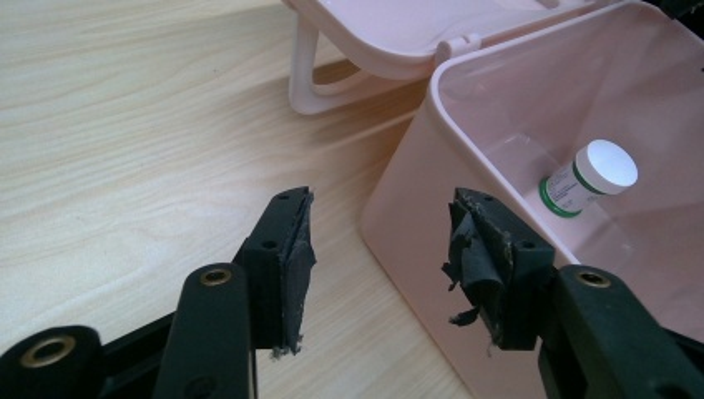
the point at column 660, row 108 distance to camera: 25.0 cm
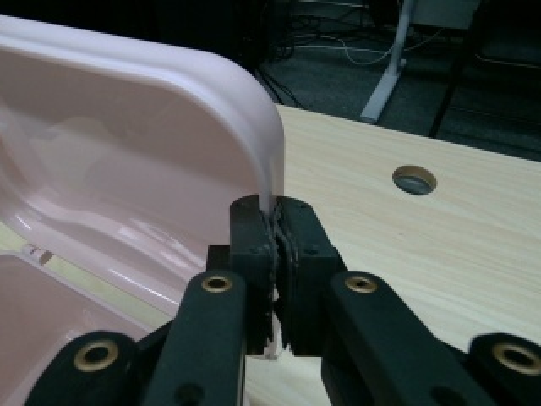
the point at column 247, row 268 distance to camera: 7.7 cm
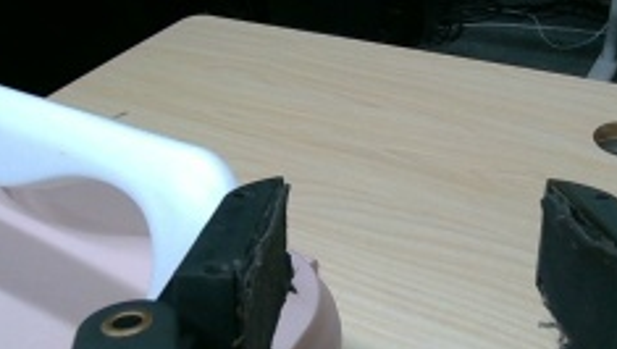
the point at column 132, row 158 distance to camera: 16.0 cm
